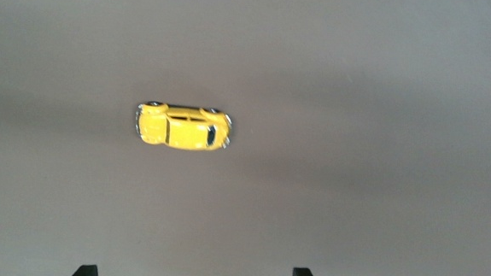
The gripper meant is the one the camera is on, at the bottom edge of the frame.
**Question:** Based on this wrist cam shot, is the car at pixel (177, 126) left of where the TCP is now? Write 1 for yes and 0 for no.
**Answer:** 1

